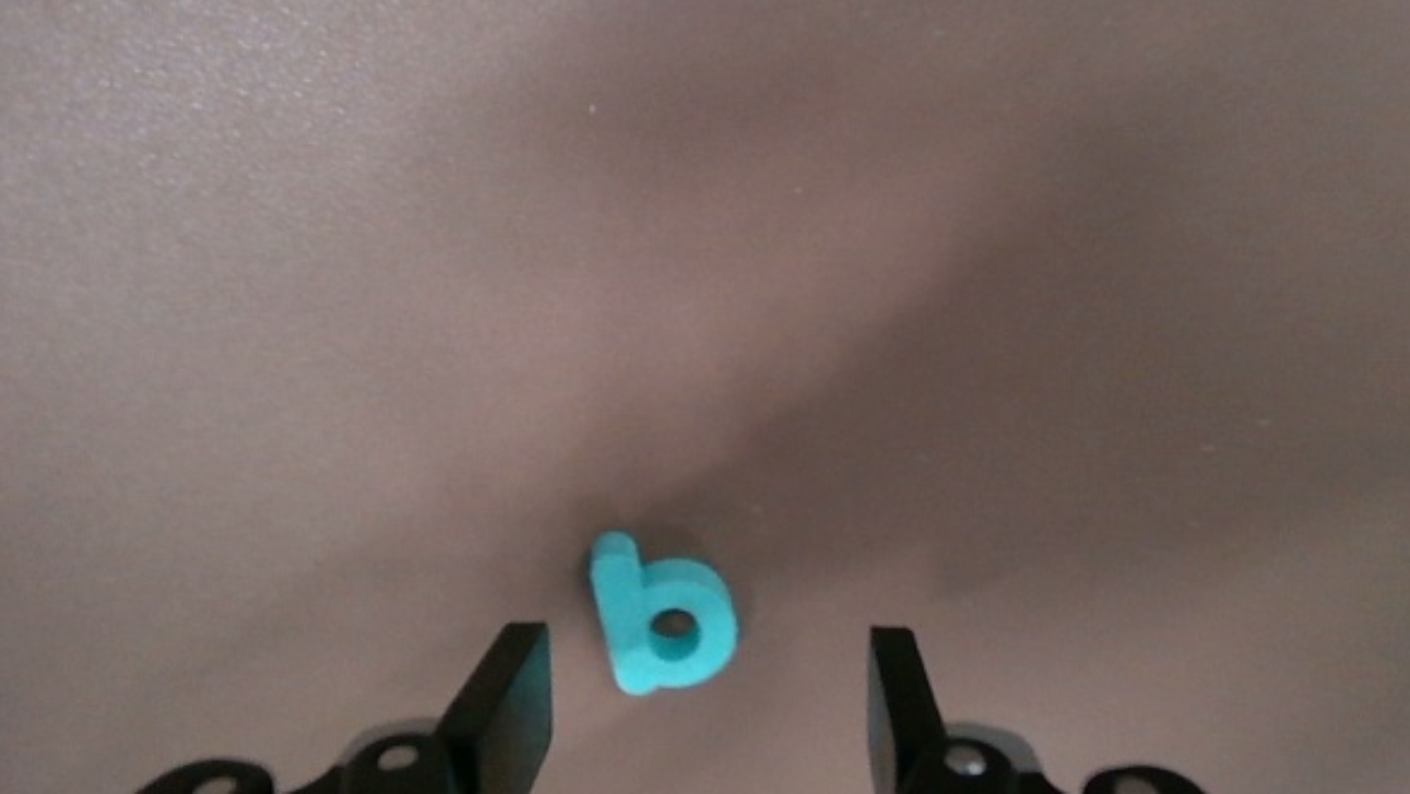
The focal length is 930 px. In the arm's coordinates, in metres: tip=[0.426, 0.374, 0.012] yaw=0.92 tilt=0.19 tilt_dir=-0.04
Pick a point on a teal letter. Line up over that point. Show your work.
Teal letter: pixel (634, 595)
Spot straight below the gripper: (710, 628)
Error right in the picture ~ -0.014 m
Error up in the picture ~ 0.009 m
Picture right, in the arm's axes = (cos(yaw), sin(yaw)) = (cos(0.92), sin(0.92)) = (0.606, 0.796)
Picture up, in the arm's axes = (-sin(yaw), cos(yaw)) = (-0.796, 0.606)
Move = error right * picture right + error up * picture up = -0.014 * (0.606, 0.796) + 0.009 * (-0.796, 0.606) = (-0.016, -0.006) m
Goal = tip + move = (0.426, 0.374) + (-0.016, -0.006) = (0.410, 0.368) m
Distance to move = sqrt((-0.016)**2 + (-0.006)**2) = 0.017 m
Already lined up (within 0.02 m)? 0.017 < 0.02, so yes
